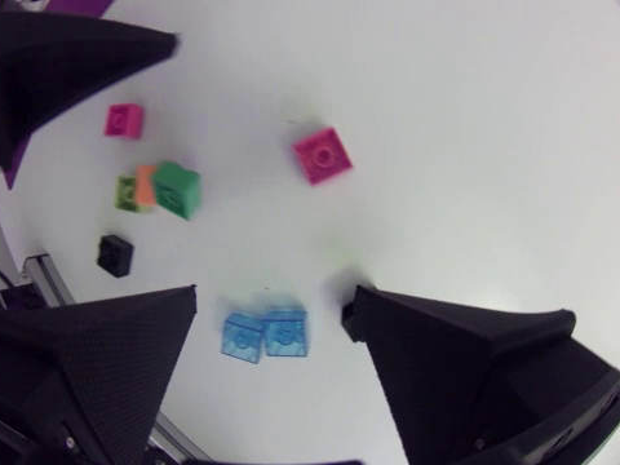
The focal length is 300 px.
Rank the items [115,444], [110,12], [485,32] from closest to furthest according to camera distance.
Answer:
[115,444] → [485,32] → [110,12]

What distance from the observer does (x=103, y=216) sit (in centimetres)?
24.8

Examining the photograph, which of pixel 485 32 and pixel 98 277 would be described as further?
pixel 98 277

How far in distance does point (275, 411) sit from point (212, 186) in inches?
8.47

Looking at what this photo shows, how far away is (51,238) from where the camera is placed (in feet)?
0.874

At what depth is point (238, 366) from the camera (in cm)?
24.2

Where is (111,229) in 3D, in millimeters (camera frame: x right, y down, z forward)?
(-198, -1, 248)

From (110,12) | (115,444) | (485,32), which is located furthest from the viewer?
(110,12)

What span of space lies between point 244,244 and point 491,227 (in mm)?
199

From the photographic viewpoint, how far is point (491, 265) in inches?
8.08

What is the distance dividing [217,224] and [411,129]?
0.557ft

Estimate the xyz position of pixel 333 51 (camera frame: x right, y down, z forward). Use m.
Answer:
(0.022, -0.144, 0.203)

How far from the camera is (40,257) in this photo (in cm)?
25.3

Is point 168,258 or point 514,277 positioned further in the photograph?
point 168,258

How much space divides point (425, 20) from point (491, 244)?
19.4cm

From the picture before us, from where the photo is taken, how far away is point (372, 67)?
0.660 feet

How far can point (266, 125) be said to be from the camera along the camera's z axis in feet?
0.712

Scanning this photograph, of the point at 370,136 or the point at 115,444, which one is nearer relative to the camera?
the point at 115,444

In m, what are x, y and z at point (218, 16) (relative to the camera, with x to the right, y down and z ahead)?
(-0.080, -0.202, 0.210)

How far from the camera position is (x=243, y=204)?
22.6 centimetres

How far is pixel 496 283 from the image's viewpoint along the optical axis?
0.676 ft

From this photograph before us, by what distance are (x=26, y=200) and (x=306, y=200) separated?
403mm

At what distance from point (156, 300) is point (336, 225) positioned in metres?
0.155
